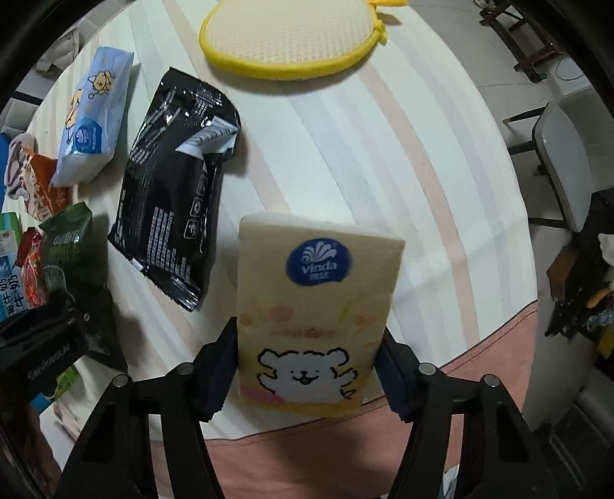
Calculate the distance from the surface at [317, 349] to the yellow tissue pack at [319, 307]. Round it. Answer in a sentence. Answer: They're about 2cm apart.
Calculate the distance from the surface at [334, 107] to the surface at [194, 374]. Round it. Answer in a sentence. Answer: They're about 13cm apart.
Calculate the distance from the surface at [451, 260] to the surface at [414, 128]. Round it. Answer in a sentence. Answer: They're about 7cm apart.
Calculate the distance from the surface at [472, 386] to the surface at [179, 262]. Round it. Answer in a sentence. Answer: They're about 14cm apart.
What's the depth of the yellow tissue pack at [319, 307] in this frame? Round it. Tell me briefly. Answer: Looks like 8cm.
the depth at the surface at [334, 107]? Round it. Answer in a sentence. Answer: Its depth is about 10cm.
Would you say the surface at [317, 349] or the surface at [179, 262] is farther from the camera? Answer in a sentence. Answer: I think the surface at [179, 262].
Which sits in front relative to the camera, the surface at [194, 374] or the surface at [451, 260]? Answer in a sentence. Answer: The surface at [194, 374] is nearer.
